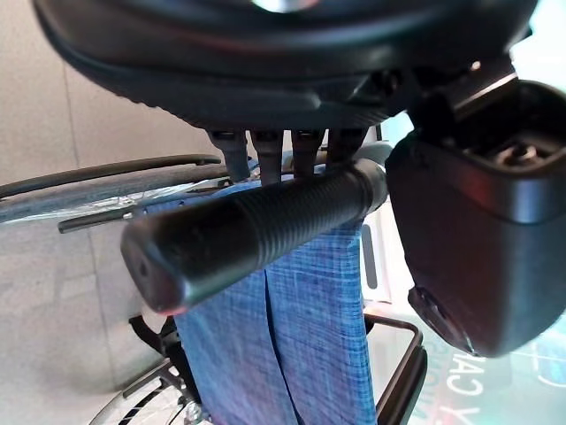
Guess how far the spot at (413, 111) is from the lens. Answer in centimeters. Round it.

6 centimetres

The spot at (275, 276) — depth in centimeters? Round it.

25 centimetres

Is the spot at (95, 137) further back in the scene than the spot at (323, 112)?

yes

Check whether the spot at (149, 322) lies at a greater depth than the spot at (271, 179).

yes

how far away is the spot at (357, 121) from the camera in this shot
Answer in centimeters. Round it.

7 centimetres

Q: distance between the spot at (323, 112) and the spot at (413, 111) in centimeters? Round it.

2 centimetres

